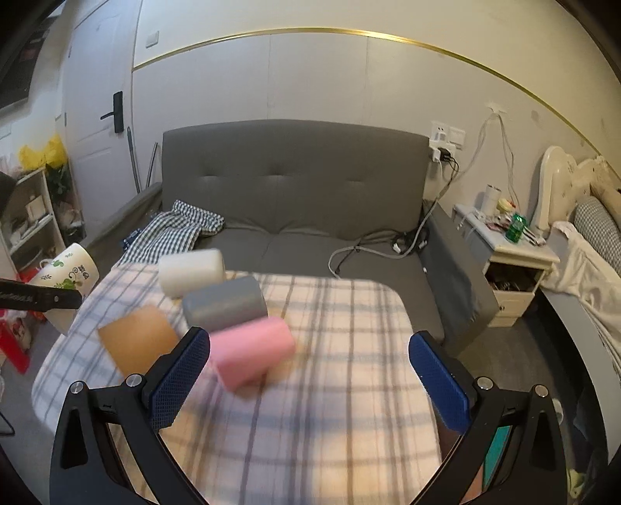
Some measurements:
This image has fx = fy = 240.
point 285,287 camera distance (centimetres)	40.0
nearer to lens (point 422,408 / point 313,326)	point 422,408
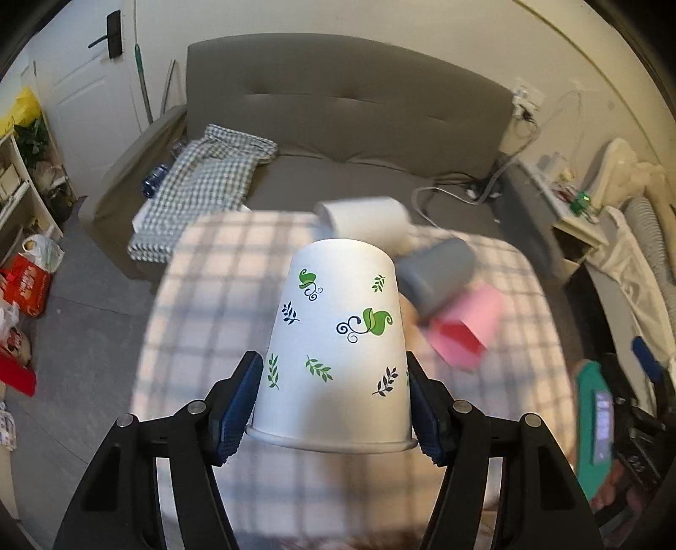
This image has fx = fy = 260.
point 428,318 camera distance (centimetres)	26.9
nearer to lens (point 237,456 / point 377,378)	point 377,378
